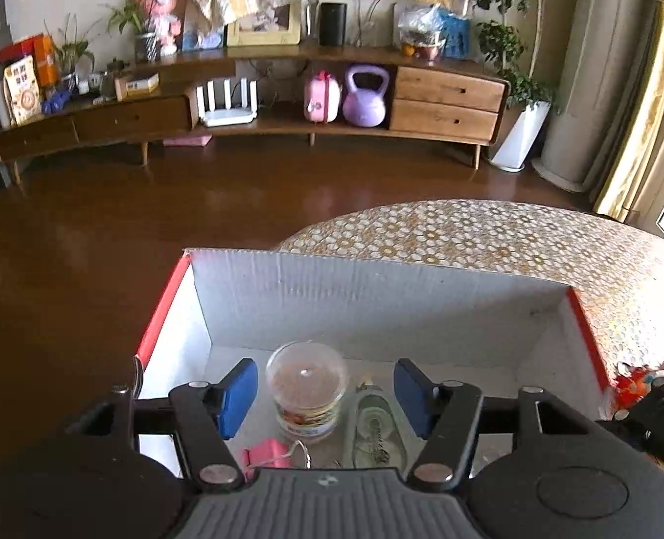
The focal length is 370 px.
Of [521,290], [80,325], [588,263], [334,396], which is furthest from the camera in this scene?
[80,325]

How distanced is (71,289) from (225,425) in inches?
49.10

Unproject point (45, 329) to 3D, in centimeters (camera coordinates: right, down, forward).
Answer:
(-90.6, 18.5, 88.8)

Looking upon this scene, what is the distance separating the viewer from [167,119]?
1360 millimetres

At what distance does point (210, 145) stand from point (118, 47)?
2.450 feet

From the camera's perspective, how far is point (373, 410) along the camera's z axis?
0.836 feet

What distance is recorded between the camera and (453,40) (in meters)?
1.46

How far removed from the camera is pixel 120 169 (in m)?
1.51

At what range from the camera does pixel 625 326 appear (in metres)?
0.34

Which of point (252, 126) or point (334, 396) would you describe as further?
point (252, 126)

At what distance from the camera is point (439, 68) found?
1.32 m

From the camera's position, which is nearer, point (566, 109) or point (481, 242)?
point (481, 242)

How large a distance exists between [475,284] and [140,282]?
1.08 meters

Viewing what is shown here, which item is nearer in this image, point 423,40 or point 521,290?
point 521,290

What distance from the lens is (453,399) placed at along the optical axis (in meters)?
0.10

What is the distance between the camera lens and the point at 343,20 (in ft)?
4.48

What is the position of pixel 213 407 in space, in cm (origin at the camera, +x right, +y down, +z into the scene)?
(-3.3, 3.9, 9.4)

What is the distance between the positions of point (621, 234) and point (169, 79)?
5.499 feet

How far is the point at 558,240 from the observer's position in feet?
1.50

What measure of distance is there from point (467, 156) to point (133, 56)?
5.745ft

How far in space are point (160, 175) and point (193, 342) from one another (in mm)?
1484

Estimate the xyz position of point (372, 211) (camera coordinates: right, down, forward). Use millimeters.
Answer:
(51, -74, 466)

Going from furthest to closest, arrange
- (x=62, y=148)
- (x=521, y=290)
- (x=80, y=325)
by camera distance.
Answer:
1. (x=62, y=148)
2. (x=80, y=325)
3. (x=521, y=290)
